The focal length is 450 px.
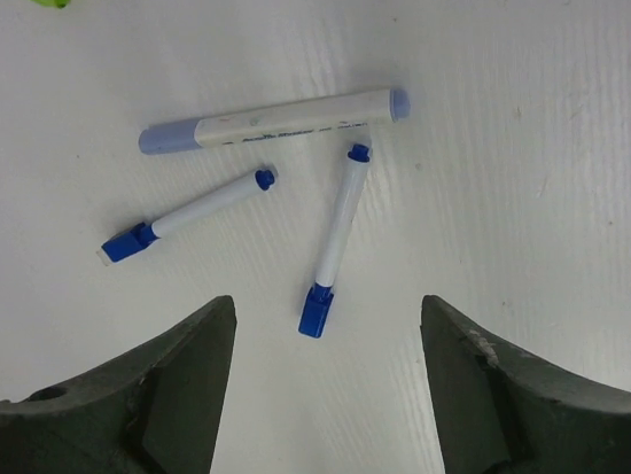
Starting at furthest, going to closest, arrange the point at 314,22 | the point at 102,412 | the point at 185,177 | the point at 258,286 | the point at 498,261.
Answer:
the point at 258,286 > the point at 185,177 > the point at 498,261 > the point at 314,22 > the point at 102,412

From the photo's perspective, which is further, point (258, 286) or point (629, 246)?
point (258, 286)

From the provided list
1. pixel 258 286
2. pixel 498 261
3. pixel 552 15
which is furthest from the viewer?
pixel 258 286

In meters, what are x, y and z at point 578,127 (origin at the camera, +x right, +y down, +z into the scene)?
(0.100, -0.041, 0.166)

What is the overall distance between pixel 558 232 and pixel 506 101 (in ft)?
0.20

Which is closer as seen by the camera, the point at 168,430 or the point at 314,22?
the point at 168,430

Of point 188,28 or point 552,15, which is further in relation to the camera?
point 188,28

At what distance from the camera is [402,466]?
0.941 ft

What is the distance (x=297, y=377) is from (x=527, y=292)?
14.0 cm

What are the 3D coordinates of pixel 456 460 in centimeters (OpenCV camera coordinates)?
(3.3, 5.3, 10.2)

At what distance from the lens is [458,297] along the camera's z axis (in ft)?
0.70

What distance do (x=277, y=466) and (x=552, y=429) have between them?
0.30m

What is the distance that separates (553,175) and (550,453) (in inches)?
5.72

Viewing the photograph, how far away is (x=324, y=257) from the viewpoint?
0.21m

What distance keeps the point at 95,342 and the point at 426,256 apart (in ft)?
0.74

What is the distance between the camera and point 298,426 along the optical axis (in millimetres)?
291

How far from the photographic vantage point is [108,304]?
0.28 metres

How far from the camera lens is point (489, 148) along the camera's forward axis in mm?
178

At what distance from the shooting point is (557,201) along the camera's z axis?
0.593ft

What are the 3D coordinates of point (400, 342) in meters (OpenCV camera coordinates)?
(0.046, 0.056, 0.236)

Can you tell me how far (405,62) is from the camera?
0.17 m

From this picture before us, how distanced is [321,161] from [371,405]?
15.3 cm

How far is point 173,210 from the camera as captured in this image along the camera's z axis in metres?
0.23
